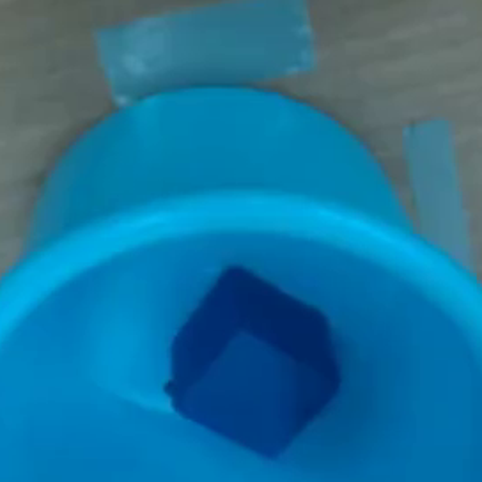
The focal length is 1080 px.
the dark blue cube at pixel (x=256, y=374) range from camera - 8.8 inches
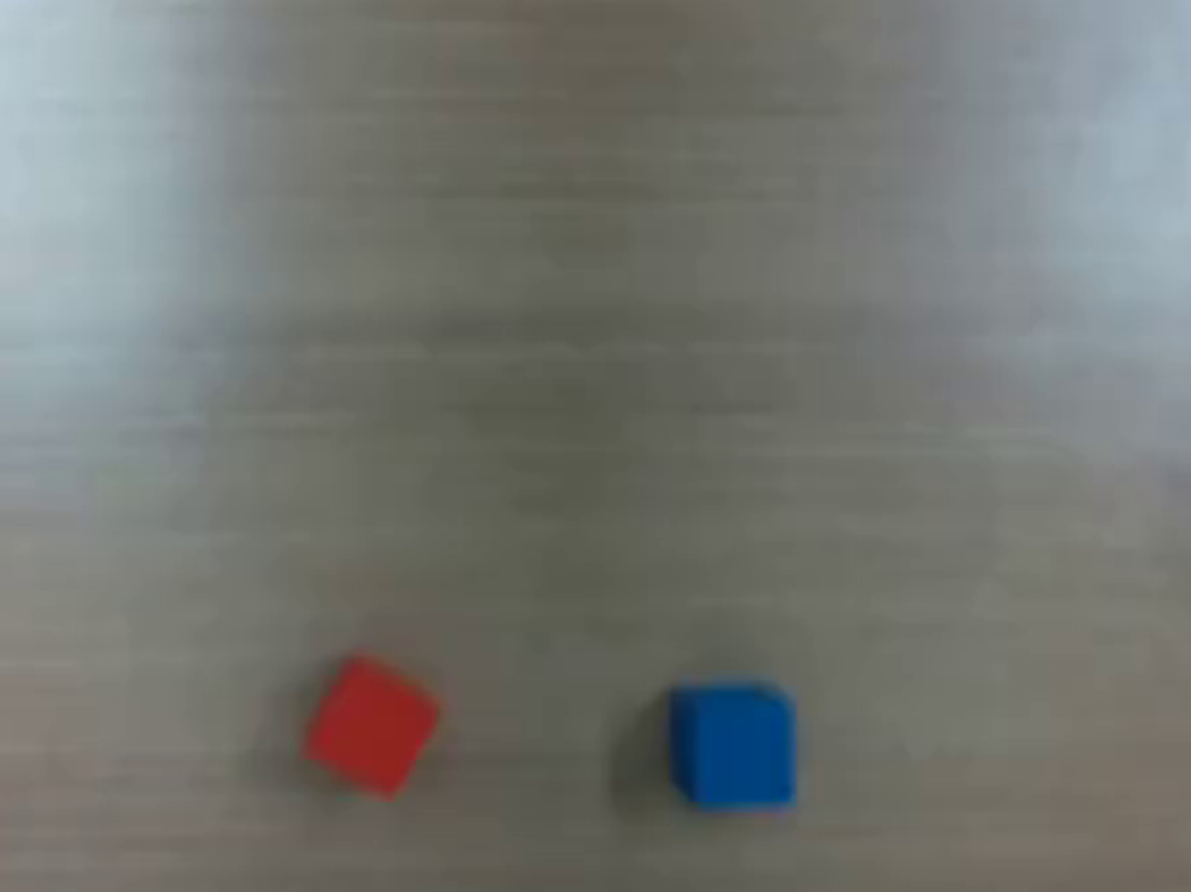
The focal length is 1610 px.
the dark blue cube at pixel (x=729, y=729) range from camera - 15.6 inches
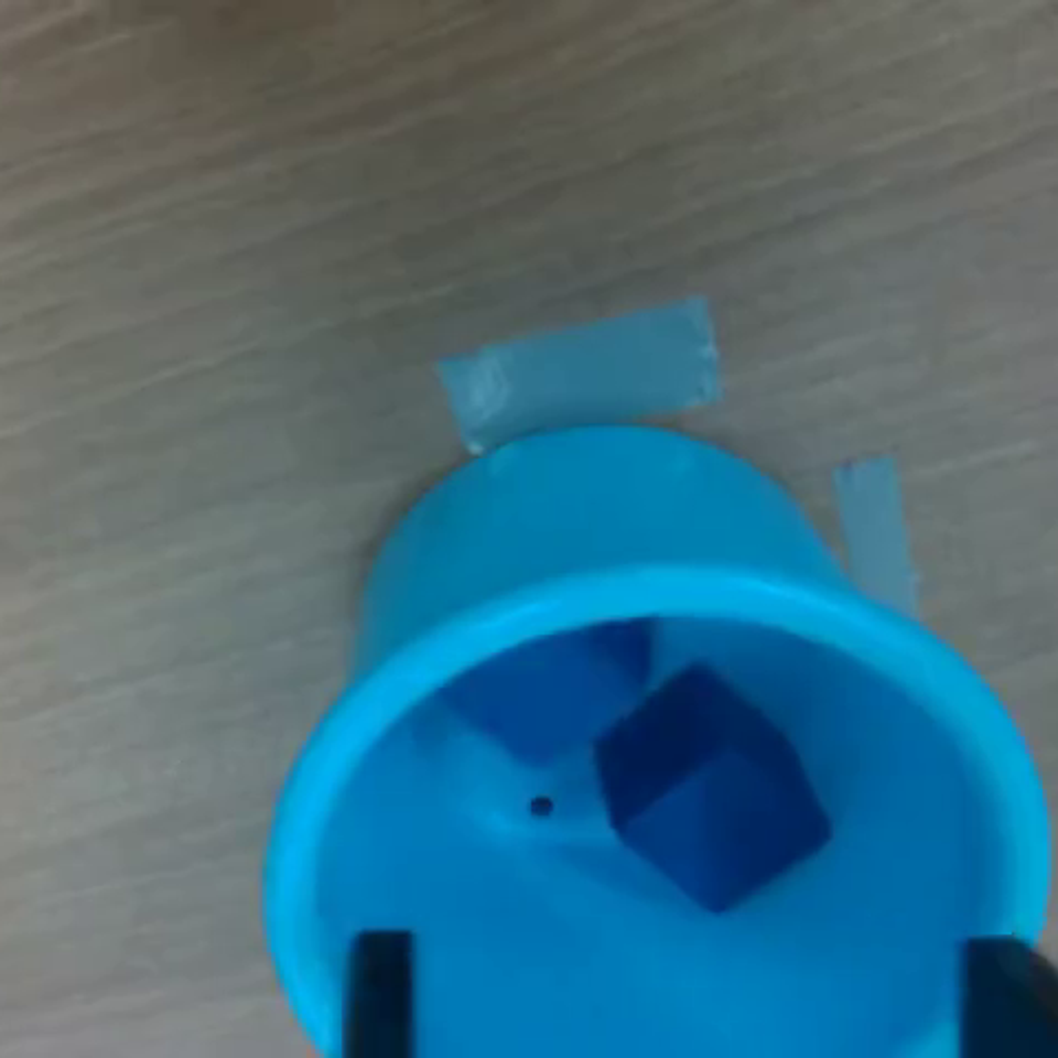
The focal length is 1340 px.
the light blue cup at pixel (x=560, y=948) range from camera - 8.9 inches
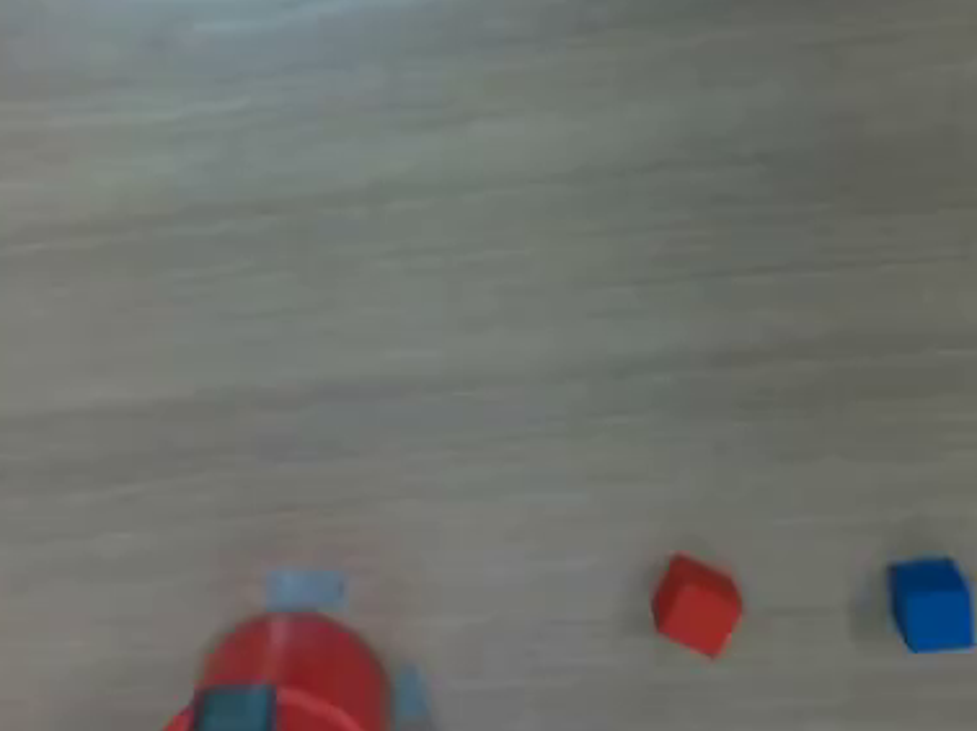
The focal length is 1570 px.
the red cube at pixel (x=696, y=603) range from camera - 24.4 inches
